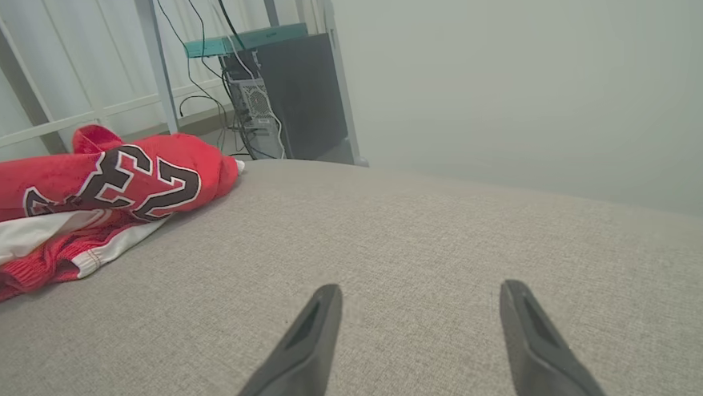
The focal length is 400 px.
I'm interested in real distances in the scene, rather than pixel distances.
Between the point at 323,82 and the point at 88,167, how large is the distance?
1.394m

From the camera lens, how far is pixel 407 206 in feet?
1.211

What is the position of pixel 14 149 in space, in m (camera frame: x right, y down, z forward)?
(-1.291, -0.176, 1.742)

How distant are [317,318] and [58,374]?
0.247 m

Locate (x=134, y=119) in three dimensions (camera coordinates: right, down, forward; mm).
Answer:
(-988, -347, 2060)

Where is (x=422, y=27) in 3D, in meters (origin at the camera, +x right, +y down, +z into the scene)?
(0.123, -0.288, 0.711)

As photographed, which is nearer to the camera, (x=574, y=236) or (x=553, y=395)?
(x=553, y=395)

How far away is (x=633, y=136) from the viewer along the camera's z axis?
0.532 m

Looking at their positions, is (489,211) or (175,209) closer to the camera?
(489,211)

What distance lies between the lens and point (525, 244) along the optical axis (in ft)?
0.881

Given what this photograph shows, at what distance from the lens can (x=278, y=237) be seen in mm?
350

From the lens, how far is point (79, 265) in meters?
0.351

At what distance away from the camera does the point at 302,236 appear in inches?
13.56

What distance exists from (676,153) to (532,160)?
0.210 metres

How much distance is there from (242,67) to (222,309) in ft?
3.928

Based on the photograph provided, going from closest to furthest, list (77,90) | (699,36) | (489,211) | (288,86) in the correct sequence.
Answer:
(489,211)
(699,36)
(288,86)
(77,90)

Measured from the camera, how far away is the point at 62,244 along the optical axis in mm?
364

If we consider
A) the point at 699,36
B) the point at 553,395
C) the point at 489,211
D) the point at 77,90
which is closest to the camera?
the point at 553,395

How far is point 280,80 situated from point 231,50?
0.180 m

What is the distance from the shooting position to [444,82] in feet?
2.369

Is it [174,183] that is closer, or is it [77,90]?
[174,183]

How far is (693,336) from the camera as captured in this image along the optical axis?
163 millimetres

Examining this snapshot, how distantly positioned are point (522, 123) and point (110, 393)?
2.089 ft
